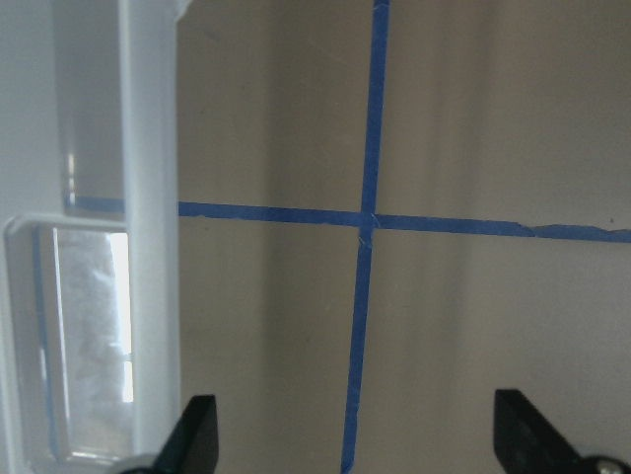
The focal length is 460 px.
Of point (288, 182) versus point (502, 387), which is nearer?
point (288, 182)

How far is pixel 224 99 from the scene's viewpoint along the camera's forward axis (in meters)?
0.298

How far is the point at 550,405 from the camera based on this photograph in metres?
0.335

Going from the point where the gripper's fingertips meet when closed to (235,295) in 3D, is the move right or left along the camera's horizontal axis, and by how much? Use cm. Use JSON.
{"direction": "left", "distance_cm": 7.0}

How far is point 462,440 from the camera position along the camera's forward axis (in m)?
0.344

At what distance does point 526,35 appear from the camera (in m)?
0.283

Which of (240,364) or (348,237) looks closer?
(348,237)

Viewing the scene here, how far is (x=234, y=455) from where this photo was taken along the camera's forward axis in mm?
353

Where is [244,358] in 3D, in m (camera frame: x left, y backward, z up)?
(0.054, -0.336, -0.089)

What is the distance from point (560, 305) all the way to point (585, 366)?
0.052 meters

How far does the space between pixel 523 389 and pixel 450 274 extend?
105 mm

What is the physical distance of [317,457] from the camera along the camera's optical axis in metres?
0.351

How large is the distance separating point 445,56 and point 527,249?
0.455 ft

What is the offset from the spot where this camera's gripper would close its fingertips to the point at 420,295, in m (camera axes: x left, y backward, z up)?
(-0.060, -0.161, 0.017)

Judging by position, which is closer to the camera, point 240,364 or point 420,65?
point 420,65

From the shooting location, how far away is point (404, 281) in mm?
319

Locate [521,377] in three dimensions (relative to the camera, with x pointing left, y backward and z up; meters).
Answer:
(-0.147, -0.331, -0.102)

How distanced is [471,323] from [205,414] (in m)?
0.238

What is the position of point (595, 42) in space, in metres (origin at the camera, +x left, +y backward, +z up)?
(-0.173, -0.283, 0.120)

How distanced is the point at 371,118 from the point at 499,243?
12.1 centimetres

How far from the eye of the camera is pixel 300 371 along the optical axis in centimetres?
33.7

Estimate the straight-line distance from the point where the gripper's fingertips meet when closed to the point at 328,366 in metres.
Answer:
0.179

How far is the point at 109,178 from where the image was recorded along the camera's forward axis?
1.019 ft

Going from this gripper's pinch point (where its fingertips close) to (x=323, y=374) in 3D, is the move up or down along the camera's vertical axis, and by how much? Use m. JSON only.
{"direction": "down", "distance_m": 0.043}

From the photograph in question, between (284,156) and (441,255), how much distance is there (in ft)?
0.413
